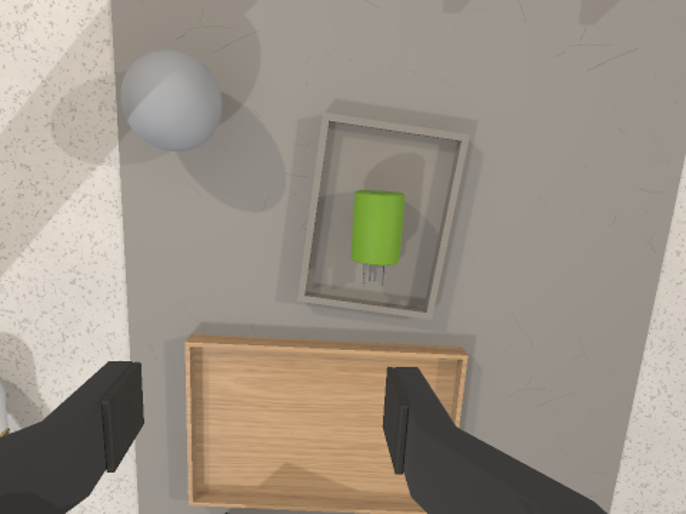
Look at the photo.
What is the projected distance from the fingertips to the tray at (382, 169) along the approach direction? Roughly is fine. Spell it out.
One hundred ninety-three millimetres.
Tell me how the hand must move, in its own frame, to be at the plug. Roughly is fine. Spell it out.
Right by fifty-four millimetres, up by nineteen millimetres, forward by one hundred fifty-eight millimetres.
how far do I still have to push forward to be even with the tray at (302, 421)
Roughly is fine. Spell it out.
One hundred ninety-five millimetres.
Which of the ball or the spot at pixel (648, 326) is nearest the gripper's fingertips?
The ball.
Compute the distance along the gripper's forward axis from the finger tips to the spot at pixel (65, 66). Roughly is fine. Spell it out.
Two hundred seven millimetres.
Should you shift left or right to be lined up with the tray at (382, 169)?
Right.
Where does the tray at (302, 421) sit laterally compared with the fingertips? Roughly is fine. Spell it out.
Right by five millimetres.
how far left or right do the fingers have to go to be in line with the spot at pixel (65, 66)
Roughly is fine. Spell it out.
Left by one hundred forty-four millimetres.
